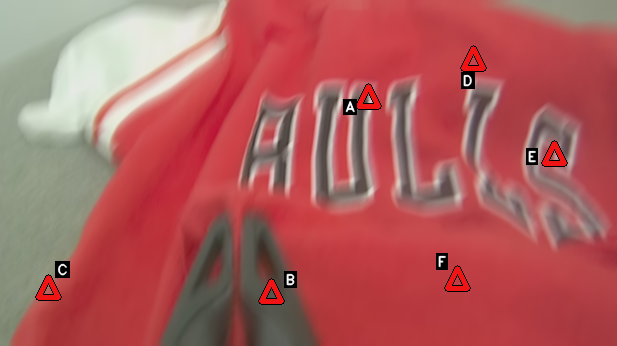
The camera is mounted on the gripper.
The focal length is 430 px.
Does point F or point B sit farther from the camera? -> point F
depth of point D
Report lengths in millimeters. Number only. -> 207
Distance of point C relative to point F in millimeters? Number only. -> 124
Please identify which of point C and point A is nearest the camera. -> point C
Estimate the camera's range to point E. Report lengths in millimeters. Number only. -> 204
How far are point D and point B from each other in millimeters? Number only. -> 164
